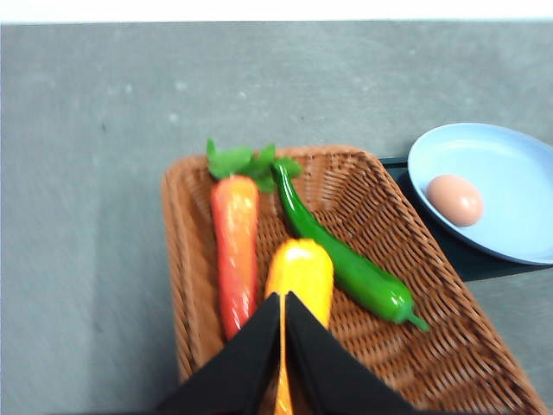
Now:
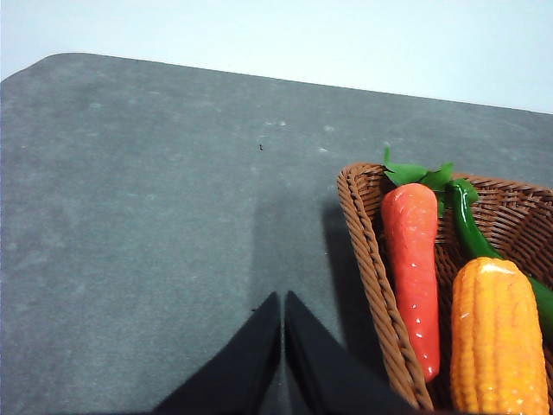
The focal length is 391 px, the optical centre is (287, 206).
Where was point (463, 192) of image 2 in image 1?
[284, 172]
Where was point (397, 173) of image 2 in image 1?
[222, 164]
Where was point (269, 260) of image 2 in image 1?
[113, 270]
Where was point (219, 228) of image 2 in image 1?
[59, 245]
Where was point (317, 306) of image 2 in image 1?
[161, 308]
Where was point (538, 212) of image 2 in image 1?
[356, 171]
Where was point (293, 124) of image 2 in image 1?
[140, 86]
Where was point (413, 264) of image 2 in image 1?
[232, 262]
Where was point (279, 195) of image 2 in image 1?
[124, 188]
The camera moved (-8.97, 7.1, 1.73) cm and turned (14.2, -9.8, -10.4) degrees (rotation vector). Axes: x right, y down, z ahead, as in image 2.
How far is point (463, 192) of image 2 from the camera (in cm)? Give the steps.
In image 1: (284, 172)
Lens distortion: small
Corrected for the turn = (284, 172) rotated by (-14.2, 9.8, 10.4) degrees = (349, 276)
Disparity in x = 349 − 463 = -114 px
Pixels from centre = 349 − 287 = 62 px
Depth = (focal length × move right − pixels from centre × move ahead) / disparity = (391 × (-8.97) − 62 × 1.73) / (-114) = (-3507.27 − 107.26) / (-114) = -3614.53 / (-114) = 31.7 cm
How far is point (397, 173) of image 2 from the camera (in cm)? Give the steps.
In image 1: (222, 164)
Lens distortion: small
Corrected for the turn = (222, 164) rotated by (-14.2, 9.8, 10.4) degrees = (289, 256)
Disparity in x = 289 − 397 = -108 px
Pixels from centre = 289 − 287 = 2 px
Depth = (focal length × move right − pixels from centre × move ahead) / disparity = (391 × (-8.97) − 2 × 1.73) / (-108) = (-3507.27 − 3.46) / (-108) = -3510.73 / (-108) = 32.5 cm
